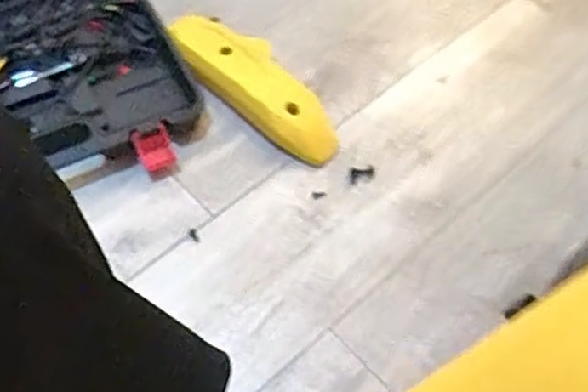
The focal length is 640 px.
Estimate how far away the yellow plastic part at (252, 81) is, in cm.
88.2
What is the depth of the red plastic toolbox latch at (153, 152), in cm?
82.0
